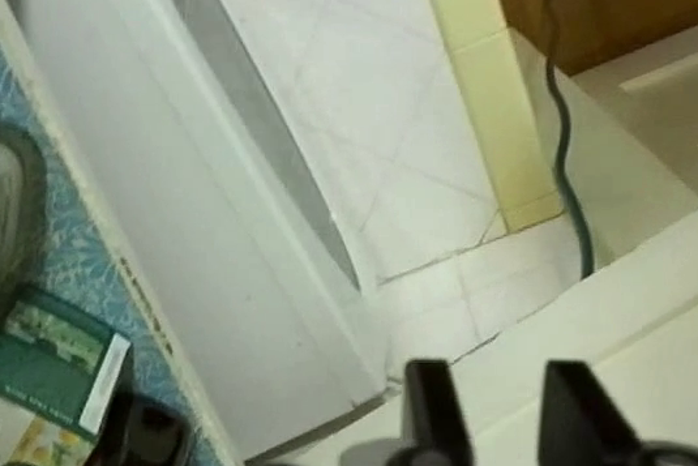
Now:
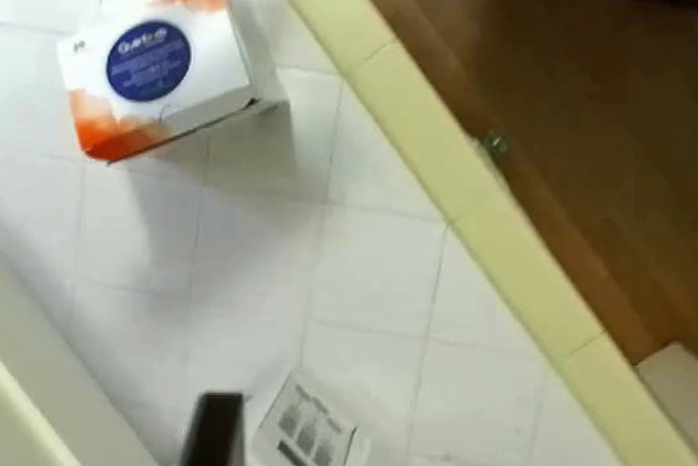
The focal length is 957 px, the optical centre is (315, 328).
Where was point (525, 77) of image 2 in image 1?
out of view
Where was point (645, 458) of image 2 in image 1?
[455, 2]
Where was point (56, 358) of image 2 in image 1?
out of view
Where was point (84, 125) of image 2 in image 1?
out of view
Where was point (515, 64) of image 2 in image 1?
out of view
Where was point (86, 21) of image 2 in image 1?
out of view
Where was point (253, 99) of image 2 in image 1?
out of view
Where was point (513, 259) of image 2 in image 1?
out of view
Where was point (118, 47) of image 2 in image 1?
out of view
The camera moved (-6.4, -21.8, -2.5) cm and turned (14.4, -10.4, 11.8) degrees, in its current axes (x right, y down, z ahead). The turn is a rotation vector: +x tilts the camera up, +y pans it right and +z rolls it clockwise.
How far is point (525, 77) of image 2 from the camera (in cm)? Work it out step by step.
Same point in image 1: out of view, so can't triangulate
Estimated depth ~ 161.3 cm
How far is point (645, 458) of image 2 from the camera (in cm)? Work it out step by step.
Same point in image 1: (455, 2)
Lens distortion: small
Corrected for the turn = (455, 2) rotated by (-14.4, 10.4, -11.8) degrees = (580, 207)
Shift in y = 207 - 458 = -251 px
Pixels from centre = 207 - 328 = -121 px
Depth = (focal length * move down - pixels from centre * move ahead) / shift = (957 * (-21.8) - (-121) * (-2.5)) / (-251) = (-20862.6 - 302.5) / (-251) = -21165.1 / (-251) = 84.3 cm
